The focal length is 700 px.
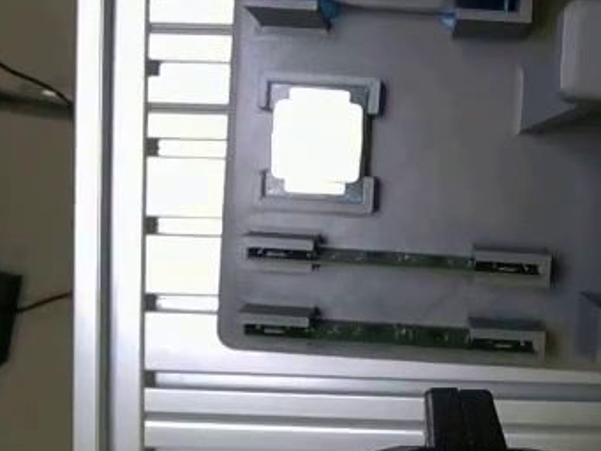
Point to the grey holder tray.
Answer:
(434,168)

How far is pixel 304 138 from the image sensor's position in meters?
0.33

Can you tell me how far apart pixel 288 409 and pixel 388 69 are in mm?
179

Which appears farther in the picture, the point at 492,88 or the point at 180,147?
the point at 180,147

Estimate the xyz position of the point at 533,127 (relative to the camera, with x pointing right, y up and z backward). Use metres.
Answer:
(0.105, 0.044, -0.301)

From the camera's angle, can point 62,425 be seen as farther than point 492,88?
Yes

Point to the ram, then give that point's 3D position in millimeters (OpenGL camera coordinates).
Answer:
[390,332], at (45, -53, -342)

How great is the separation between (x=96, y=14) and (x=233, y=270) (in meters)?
0.15

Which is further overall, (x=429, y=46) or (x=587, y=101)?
(x=429, y=46)

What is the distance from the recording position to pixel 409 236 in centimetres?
33.6

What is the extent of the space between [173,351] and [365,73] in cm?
17.2

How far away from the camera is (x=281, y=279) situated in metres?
0.35

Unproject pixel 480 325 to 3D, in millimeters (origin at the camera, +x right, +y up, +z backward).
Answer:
(86, -48, -324)

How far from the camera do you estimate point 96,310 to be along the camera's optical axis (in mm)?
375

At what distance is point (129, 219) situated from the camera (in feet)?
1.22

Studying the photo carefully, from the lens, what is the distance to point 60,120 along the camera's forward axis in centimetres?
127.3

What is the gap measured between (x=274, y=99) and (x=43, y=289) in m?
1.07

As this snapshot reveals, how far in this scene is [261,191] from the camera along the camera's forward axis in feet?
1.11

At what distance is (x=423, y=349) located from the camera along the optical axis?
1.120ft

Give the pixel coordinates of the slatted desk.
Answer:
(284, 425)
